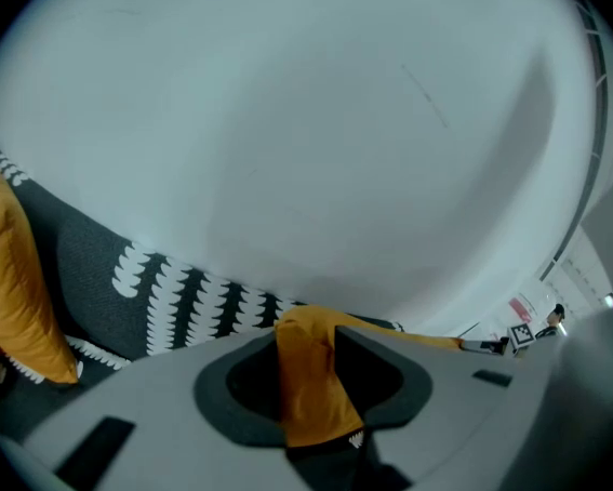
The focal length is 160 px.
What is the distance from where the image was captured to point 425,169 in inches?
7.05

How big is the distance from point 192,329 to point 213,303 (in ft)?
0.18

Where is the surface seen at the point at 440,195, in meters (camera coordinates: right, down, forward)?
(0.209, -0.080, 0.206)

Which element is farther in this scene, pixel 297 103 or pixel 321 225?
pixel 321 225

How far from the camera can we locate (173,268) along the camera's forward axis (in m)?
0.20

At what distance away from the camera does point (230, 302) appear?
0.757 ft

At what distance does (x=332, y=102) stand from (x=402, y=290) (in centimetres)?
39.5

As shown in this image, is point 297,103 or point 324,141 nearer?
point 297,103

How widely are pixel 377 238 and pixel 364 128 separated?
15.7 cm

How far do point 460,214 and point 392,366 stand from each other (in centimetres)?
32.9

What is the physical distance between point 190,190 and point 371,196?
0.22m

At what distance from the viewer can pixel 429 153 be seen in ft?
0.54

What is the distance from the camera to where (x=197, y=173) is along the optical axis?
6.05 inches

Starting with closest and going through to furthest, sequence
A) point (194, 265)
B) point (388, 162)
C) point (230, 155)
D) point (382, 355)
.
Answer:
point (382, 355) → point (230, 155) → point (388, 162) → point (194, 265)

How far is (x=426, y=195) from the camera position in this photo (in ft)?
0.67

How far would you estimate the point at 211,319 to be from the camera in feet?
0.69

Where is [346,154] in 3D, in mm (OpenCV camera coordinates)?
(44, -101, 164)

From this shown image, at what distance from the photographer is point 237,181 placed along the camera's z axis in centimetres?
16.7

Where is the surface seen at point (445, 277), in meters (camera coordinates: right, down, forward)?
(0.384, 0.087, 0.362)

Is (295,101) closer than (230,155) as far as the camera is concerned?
Yes

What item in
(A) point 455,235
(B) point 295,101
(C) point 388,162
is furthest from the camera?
(A) point 455,235

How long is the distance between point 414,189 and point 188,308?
0.36 m

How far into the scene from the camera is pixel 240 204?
18.4cm
